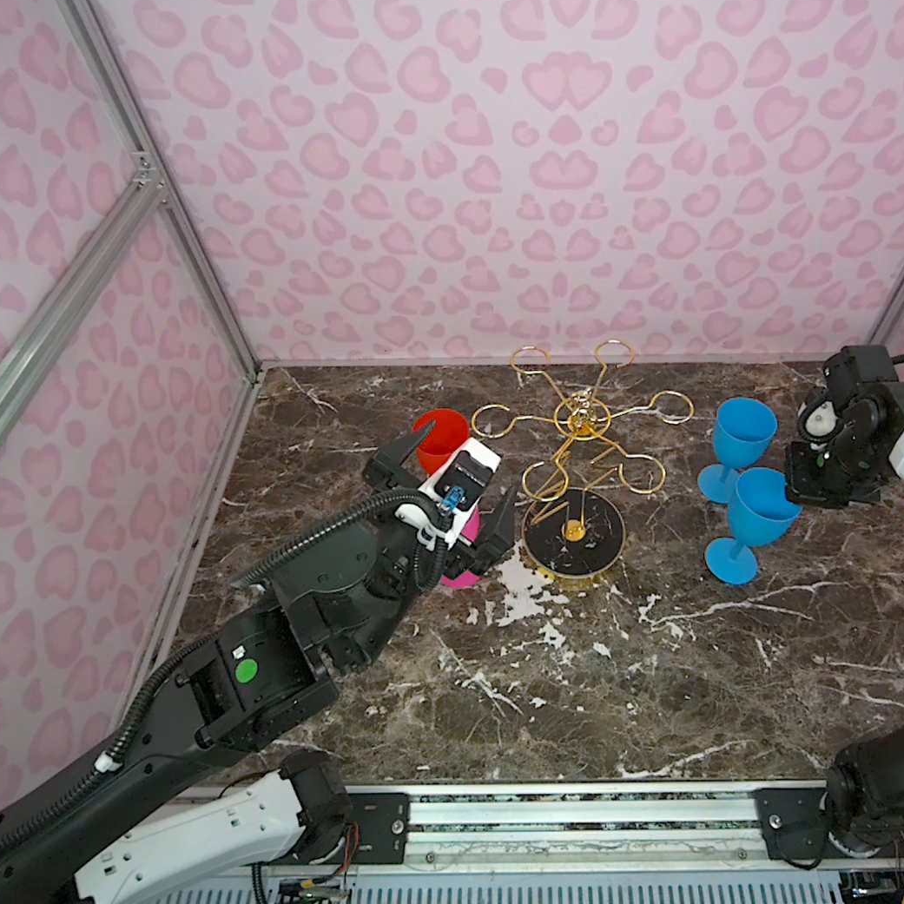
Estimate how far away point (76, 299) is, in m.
0.760
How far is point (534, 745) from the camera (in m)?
0.809
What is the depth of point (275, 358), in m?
1.260
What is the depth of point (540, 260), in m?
1.098
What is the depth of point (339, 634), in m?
0.446
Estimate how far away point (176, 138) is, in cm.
93.4
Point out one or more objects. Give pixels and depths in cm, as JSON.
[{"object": "gold wire glass rack", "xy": [570, 530], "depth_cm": 96.7}]
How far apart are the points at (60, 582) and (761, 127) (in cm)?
110.4
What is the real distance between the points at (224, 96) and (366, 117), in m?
0.190
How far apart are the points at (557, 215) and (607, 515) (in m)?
0.481
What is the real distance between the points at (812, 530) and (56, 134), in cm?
115.1
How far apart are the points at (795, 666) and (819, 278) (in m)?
0.647
